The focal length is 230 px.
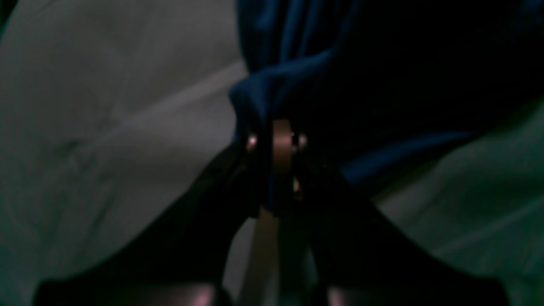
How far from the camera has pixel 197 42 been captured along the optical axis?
14.2 cm

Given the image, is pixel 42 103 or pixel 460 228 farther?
pixel 42 103

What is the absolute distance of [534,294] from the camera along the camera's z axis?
111mm

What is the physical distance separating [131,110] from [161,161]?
1.54 inches

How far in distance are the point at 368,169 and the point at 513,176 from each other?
0.072 metres

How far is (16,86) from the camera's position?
0.167 meters

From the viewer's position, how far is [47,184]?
16.2 cm

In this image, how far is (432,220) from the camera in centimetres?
12.0

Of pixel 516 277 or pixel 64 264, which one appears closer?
pixel 516 277

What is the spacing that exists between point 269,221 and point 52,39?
19.8 centimetres

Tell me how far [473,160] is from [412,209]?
0.039 metres

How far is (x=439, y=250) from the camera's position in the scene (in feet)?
0.390

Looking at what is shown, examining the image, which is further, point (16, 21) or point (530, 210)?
point (16, 21)

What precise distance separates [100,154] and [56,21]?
10.1 centimetres

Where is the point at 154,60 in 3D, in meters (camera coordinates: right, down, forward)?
(-0.078, -0.061, 0.147)

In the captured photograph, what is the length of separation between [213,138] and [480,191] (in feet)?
0.482

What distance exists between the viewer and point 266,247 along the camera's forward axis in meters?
0.134

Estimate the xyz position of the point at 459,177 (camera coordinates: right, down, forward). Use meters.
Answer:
(0.094, 0.011, 0.118)

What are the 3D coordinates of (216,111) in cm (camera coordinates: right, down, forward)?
(-3.6, -2.7, 14.0)

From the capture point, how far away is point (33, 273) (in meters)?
0.164

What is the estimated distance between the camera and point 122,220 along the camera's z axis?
152mm
